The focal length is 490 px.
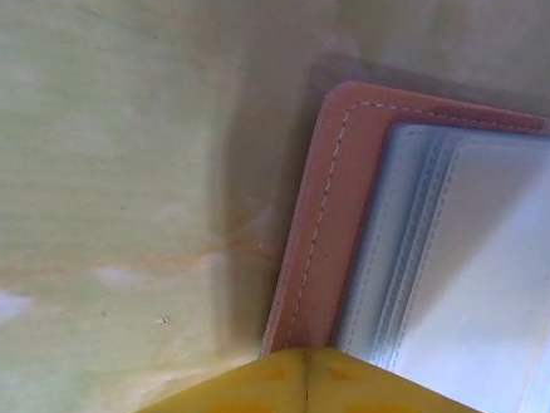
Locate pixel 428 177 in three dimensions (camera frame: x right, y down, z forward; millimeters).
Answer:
(27, -5, 85)

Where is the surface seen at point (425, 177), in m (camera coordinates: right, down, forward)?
(0.026, -0.005, 0.085)

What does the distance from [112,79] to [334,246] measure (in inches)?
1.74

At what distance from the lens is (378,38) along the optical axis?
8.1cm

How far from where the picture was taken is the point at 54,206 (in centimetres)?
6.7

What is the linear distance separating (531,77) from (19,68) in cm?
9.8

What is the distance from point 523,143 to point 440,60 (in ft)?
0.078

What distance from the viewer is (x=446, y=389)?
112mm

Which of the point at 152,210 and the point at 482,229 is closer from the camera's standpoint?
the point at 152,210

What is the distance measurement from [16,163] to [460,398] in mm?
106

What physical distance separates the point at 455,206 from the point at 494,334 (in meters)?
0.041

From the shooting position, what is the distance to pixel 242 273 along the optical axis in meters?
0.086

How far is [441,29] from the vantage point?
0.284 ft

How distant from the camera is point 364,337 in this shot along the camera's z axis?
0.307 feet

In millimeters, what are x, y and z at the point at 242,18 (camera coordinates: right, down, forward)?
(-4, -27, 69)

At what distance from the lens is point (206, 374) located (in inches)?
3.56

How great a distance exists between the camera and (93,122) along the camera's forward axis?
0.212 ft

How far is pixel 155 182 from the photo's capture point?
0.236ft

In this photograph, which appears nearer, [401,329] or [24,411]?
[24,411]

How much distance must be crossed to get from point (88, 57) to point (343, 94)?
37 mm

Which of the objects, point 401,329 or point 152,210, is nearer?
point 152,210
